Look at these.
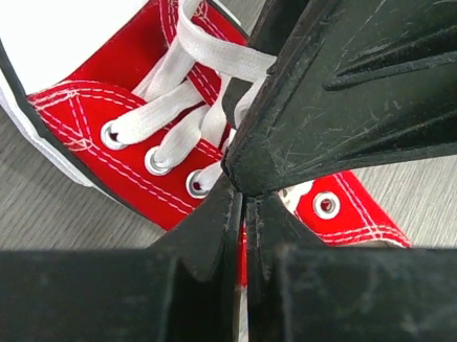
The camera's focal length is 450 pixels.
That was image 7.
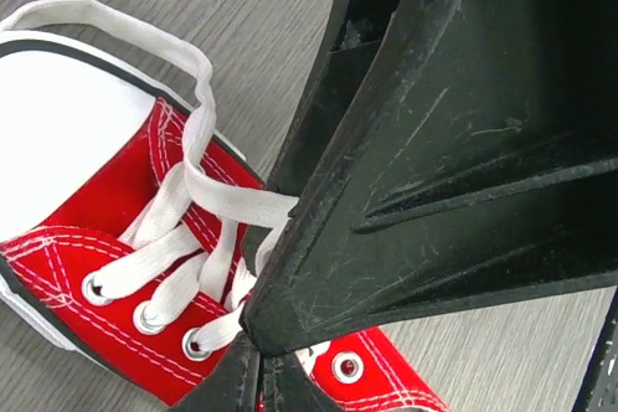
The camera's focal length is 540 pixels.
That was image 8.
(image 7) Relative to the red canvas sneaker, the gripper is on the right.
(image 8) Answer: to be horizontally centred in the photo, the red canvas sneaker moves right.
